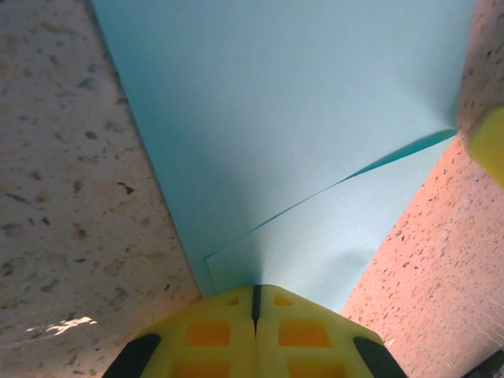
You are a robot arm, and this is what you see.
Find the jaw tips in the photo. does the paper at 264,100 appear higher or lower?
In the photo, the paper at 264,100 appears higher than the jaw tips.
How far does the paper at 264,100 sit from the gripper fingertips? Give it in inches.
I estimate 2.3 inches.
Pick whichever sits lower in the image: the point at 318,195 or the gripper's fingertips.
The gripper's fingertips are lower in the image.
